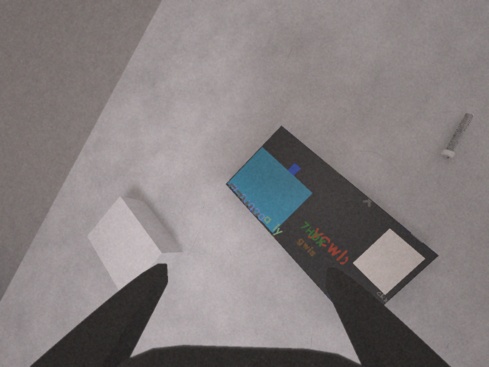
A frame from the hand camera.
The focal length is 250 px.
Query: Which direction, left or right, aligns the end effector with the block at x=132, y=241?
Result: Left for the block at x=132, y=241.
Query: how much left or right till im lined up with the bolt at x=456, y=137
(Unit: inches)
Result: Estimate: 7 in right.
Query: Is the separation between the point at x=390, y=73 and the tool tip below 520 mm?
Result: yep
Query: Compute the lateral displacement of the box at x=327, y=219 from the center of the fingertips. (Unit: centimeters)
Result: My estimate is 7 cm right.
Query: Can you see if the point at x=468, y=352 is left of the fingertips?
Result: nope
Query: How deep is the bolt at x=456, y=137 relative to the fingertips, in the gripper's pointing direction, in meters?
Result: About 0.10 m.
